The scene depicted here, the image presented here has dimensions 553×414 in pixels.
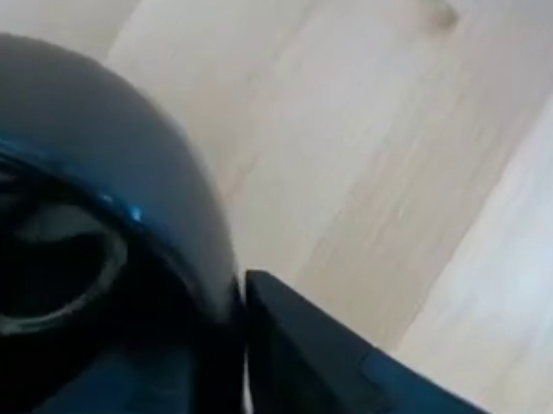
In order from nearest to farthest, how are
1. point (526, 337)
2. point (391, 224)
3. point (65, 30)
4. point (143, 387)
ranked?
point (143, 387) → point (65, 30) → point (391, 224) → point (526, 337)

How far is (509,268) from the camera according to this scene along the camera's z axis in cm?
23.9

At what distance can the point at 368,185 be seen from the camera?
0.215m

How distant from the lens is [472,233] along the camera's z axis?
0.760ft

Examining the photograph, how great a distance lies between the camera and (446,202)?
0.742 feet

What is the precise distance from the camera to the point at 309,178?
0.678 feet

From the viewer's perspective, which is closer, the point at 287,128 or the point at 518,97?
the point at 287,128

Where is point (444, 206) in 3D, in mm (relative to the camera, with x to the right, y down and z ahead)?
(58, -1, 226)

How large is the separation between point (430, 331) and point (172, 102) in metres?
0.125

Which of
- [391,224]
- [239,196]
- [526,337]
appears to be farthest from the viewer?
[526,337]

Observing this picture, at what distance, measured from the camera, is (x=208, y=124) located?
7.54 inches

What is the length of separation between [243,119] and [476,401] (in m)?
0.140

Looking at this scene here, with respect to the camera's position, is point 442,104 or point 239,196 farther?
point 442,104

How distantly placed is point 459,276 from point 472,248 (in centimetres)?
1.1

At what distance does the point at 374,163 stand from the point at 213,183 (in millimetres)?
57

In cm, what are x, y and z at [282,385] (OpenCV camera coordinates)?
(0.0, 2.4, 8.2)

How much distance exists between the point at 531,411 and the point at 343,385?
0.213 meters

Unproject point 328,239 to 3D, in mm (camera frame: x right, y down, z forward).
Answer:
(16, 11, 212)

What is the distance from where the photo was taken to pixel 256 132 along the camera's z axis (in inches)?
7.79

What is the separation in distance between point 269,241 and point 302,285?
0.066 feet

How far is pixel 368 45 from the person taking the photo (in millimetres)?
207

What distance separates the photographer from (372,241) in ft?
0.716
